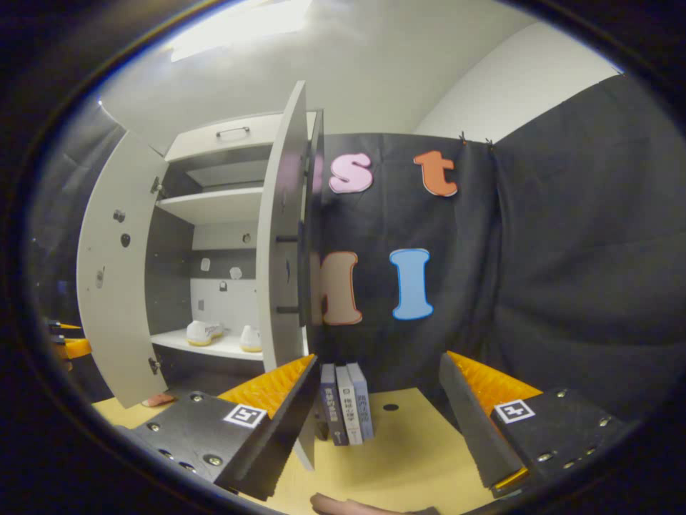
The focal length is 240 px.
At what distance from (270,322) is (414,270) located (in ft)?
2.173

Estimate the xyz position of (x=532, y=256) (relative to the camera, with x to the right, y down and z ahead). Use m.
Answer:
(0.735, -0.010, 0.669)

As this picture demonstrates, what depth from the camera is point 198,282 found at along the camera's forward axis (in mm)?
775

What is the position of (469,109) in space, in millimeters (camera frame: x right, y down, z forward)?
(808, -1183, 1083)

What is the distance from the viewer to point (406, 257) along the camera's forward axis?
0.826 meters

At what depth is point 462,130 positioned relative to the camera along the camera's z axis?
3.882ft

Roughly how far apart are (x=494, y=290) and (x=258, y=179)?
1.107m

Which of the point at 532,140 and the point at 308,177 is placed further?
the point at 532,140

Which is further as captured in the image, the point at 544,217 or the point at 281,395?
the point at 544,217

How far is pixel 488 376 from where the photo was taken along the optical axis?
0.295 feet

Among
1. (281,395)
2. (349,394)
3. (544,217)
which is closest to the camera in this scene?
(281,395)

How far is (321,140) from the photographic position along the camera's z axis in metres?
0.581

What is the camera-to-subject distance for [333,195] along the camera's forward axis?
872 mm

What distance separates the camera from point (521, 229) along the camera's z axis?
73.5 cm

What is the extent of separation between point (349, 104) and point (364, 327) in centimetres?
197.7

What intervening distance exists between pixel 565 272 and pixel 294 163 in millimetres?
900

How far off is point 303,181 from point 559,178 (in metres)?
0.906

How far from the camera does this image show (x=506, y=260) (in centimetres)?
80.2

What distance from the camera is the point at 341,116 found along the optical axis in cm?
175.2

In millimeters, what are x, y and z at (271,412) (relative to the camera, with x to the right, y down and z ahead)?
(-35, 75, 75)

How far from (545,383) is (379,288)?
2.630 ft

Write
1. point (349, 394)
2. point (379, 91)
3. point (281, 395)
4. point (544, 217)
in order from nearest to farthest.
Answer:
point (281, 395)
point (349, 394)
point (544, 217)
point (379, 91)

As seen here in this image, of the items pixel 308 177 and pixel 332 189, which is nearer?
pixel 308 177
